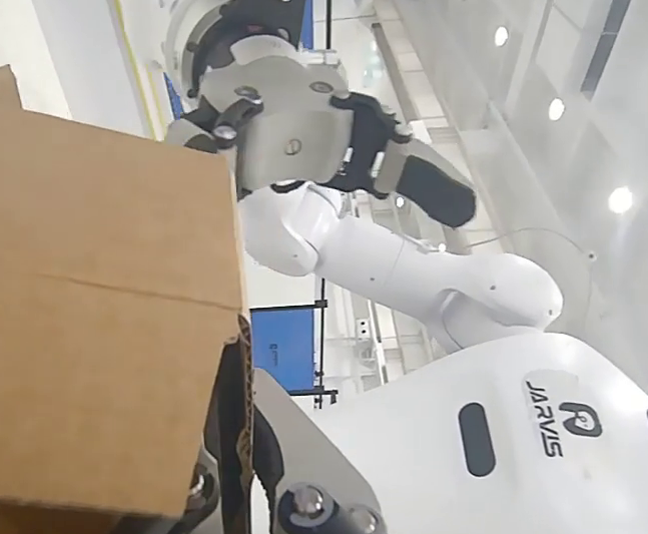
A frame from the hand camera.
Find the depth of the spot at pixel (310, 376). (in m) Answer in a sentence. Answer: The camera is 4.222 meters from the spot at pixel (310, 376).
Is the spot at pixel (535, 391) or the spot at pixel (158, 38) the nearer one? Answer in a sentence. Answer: The spot at pixel (158, 38) is nearer.
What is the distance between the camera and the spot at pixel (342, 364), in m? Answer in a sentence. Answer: That's 5.210 meters.
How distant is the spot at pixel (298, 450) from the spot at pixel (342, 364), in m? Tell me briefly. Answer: 5.213 meters
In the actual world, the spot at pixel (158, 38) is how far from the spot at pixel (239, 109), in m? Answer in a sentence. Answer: I'd say 0.134 meters.
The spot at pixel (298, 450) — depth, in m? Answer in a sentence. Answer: I'd say 0.098 meters.
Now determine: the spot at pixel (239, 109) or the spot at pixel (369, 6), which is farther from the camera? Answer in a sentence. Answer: The spot at pixel (369, 6) sits farther back.
